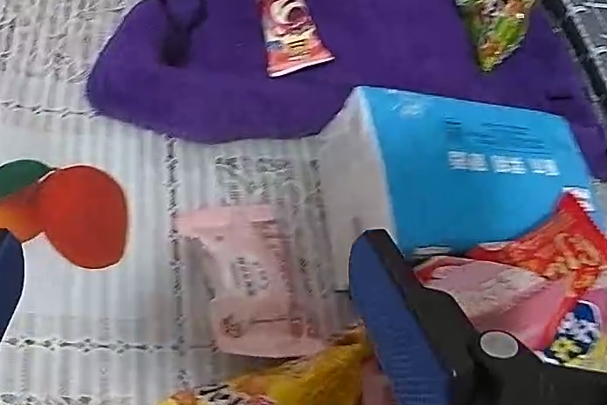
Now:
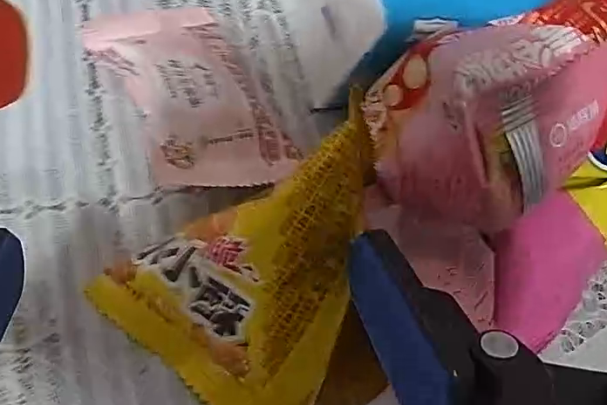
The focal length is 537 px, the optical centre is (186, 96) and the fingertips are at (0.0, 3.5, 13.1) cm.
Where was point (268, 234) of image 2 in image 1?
[288, 394]
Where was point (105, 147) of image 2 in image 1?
[179, 306]
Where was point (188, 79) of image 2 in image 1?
[249, 274]
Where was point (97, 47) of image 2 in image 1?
[182, 232]
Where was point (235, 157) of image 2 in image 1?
[272, 333]
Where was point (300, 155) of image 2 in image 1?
[318, 336]
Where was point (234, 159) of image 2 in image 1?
[271, 335]
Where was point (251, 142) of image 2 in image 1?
[285, 324]
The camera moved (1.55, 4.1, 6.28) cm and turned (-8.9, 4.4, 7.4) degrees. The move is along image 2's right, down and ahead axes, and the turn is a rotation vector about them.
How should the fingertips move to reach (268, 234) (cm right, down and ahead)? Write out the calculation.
In image 1: (288, 394)
Lens distortion: too large to triangulate
Estimated depth ~ 12.7 cm
Right of the camera = (x - centre x) * depth / focal length = (268 - 186) * 12.7 / 537 = 1.9 cm
Down from the camera = (y - centre y) * depth / focal length = (234 - 96) * 12.7 / 537 = 3.3 cm
Offset = (right, down, depth) - fingertips = (1.9, 3.3, 12.7) - (0.0, 3.5, 13.1) = (1.9, -0.2, -0.4) cm
Is that point where the fingertips would close? maybe
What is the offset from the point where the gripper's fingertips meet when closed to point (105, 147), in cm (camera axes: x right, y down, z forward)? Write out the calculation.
In image 1: (179, 306)
Lens distortion: too large to triangulate
Estimated depth ~ 17.0 cm
Right of the camera = (x - centre x) * depth / focal length = (105 - 186) * 17.0 / 537 = -2.6 cm
Down from the camera = (y - centre y) * depth / focal length = (147 - 96) * 17.0 / 537 = 1.6 cm
Offset = (right, down, depth) - fingertips = (-2.6, 1.6, 17.0) - (0.0, 3.5, 13.1) = (-2.6, -1.9, 3.9) cm
Is that point where the fingertips would close? no
